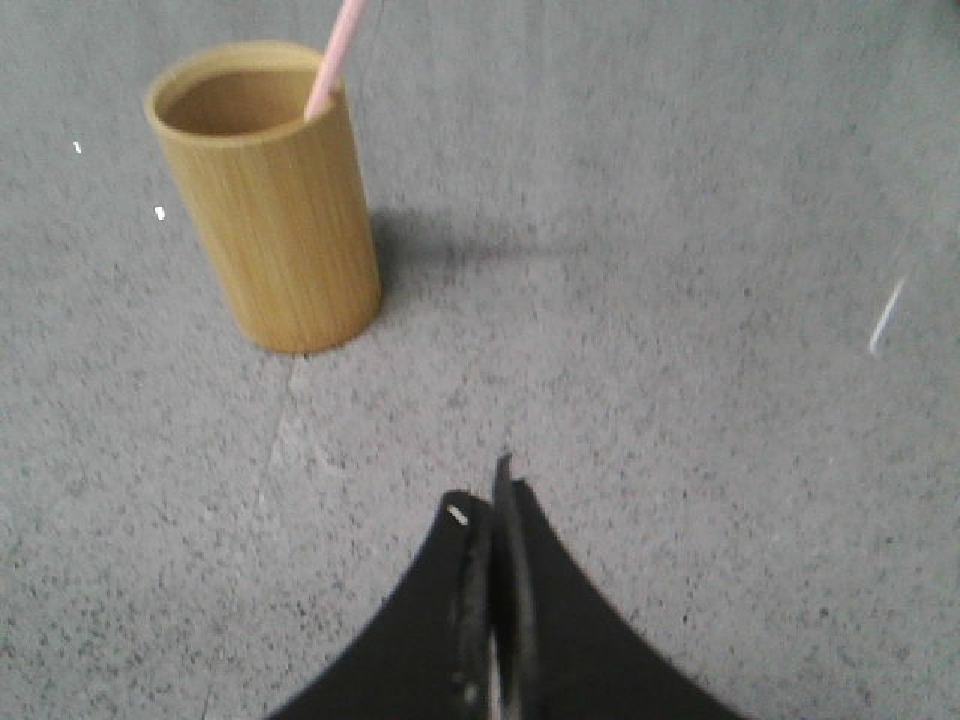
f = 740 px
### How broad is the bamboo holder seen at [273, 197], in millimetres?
The bamboo holder seen at [273, 197]: about 75 millimetres.

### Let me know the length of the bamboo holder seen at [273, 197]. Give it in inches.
6 inches.

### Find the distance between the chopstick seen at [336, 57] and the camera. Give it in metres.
Looks like 0.29 metres.

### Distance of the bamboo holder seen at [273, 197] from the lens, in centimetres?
About 31 centimetres.

